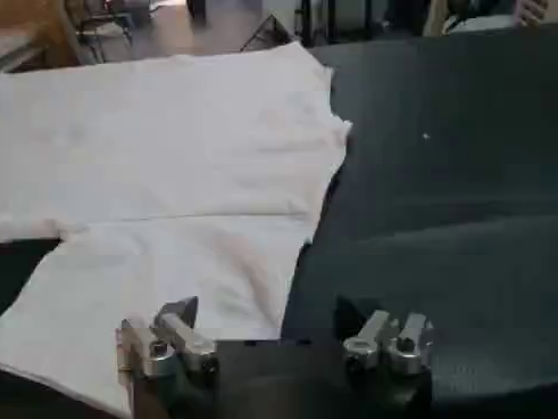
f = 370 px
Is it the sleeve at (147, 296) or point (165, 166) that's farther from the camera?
point (165, 166)

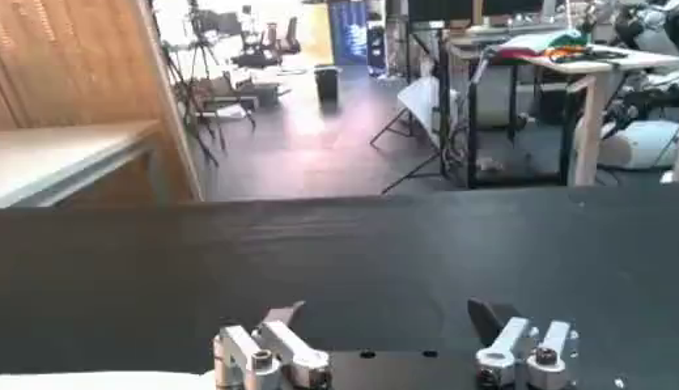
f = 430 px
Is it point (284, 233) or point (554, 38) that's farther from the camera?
point (554, 38)

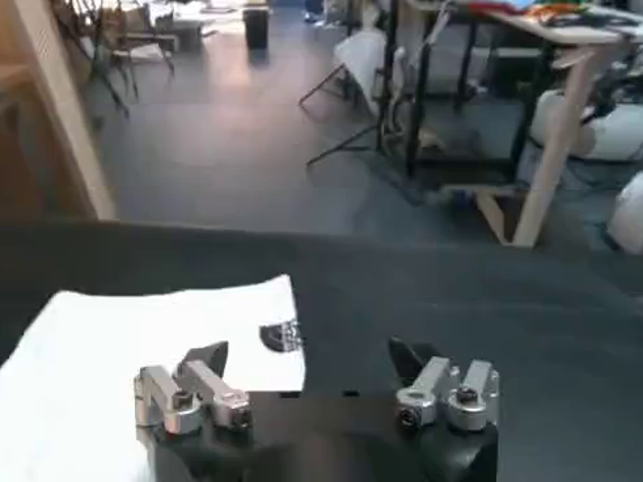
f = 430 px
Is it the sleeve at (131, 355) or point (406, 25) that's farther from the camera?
point (406, 25)

